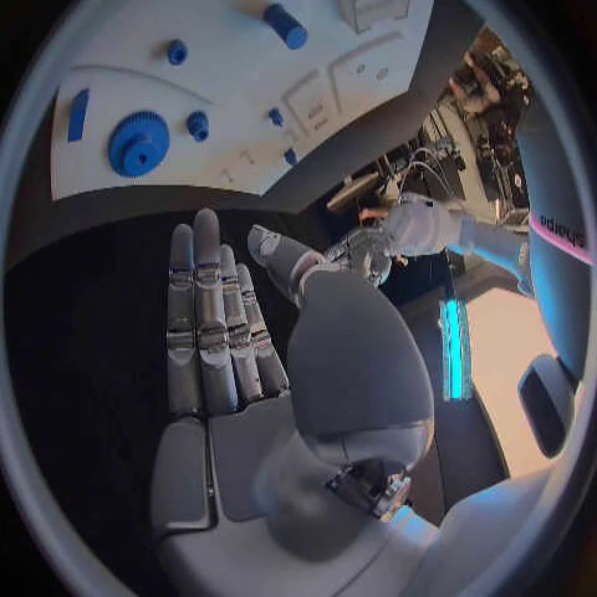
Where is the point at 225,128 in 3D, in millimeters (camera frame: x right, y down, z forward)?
(-81, -163, 151)

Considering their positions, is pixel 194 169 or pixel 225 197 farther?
pixel 225 197

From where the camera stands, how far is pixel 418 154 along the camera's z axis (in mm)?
535

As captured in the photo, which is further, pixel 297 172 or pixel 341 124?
pixel 297 172

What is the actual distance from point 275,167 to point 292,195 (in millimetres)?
224

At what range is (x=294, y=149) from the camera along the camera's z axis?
0.274 metres

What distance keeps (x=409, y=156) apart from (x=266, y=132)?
2.470 ft

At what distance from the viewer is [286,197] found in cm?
50.0

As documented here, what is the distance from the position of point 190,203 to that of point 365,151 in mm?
493

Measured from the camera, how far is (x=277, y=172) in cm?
32.5

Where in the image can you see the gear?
(138, 141)

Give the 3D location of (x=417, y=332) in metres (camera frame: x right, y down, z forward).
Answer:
(1.807, 0.400, 2.045)

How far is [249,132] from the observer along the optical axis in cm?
17.9

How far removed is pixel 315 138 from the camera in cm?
26.6

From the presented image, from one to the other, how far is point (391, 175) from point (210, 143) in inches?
55.59

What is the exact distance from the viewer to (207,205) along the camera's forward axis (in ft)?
0.966

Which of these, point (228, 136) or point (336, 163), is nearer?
point (228, 136)

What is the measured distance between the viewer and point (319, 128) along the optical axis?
9.35 inches
